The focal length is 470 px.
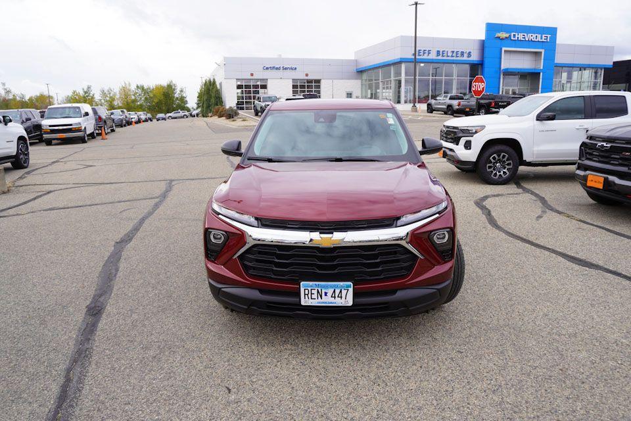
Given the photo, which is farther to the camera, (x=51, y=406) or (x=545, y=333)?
(x=545, y=333)

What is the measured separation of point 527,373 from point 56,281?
14.1 ft

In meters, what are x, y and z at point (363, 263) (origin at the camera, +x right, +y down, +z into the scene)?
(0.31, 0.35, 3.04)

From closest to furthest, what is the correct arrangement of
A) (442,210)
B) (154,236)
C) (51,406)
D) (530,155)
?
(51,406), (442,210), (154,236), (530,155)

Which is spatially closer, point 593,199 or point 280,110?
point 280,110

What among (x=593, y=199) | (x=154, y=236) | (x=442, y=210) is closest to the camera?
(x=442, y=210)

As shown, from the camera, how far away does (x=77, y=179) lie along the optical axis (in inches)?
448

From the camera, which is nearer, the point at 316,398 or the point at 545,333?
the point at 316,398

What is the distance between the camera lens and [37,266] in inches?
201

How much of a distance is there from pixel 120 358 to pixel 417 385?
2.01 m

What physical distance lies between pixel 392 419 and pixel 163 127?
1632 inches

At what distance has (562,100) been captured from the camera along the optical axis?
30.4ft

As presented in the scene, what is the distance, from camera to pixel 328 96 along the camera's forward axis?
215 feet

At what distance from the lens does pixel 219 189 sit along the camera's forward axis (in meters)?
3.81

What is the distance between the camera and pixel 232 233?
3160 mm

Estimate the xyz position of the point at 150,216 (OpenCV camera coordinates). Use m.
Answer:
(-2.58, 0.09, 7.29)

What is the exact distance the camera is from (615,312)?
3.76 meters

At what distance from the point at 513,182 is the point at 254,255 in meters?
7.96

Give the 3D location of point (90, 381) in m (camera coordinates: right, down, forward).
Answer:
(-1.43, 1.09, 2.96)

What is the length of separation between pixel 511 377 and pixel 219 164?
1143 centimetres

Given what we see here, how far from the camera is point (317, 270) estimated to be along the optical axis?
3037mm

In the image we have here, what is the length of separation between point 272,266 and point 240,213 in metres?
0.44

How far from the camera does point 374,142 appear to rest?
4.47m
